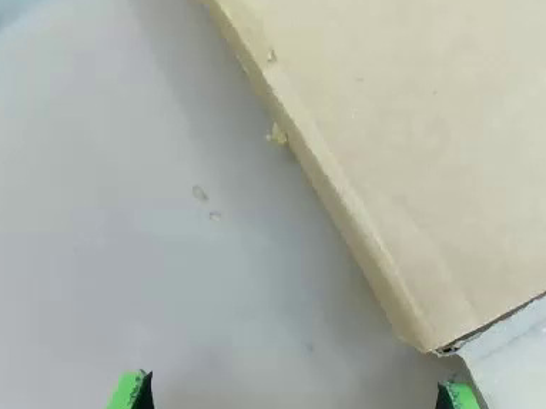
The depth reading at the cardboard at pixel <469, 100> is 136 millimeters.
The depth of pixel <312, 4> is 147 millimeters.
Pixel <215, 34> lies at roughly 268 millimeters from the camera.
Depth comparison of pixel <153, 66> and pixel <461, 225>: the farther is pixel <153, 66>.
